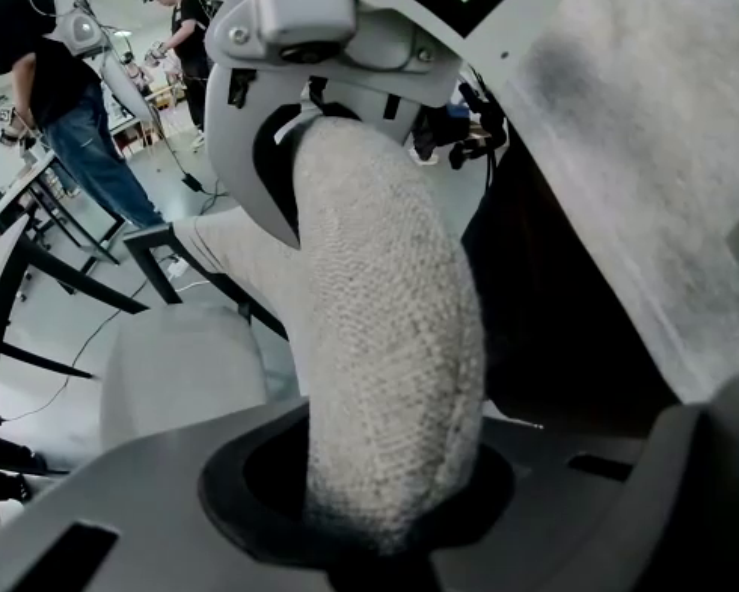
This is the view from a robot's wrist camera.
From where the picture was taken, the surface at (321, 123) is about 85mm away.
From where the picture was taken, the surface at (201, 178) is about 1438mm away.
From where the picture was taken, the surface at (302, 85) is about 69mm away.
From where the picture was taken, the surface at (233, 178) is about 94mm away.
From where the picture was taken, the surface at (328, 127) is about 83mm away.
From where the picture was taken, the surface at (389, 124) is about 96mm away.
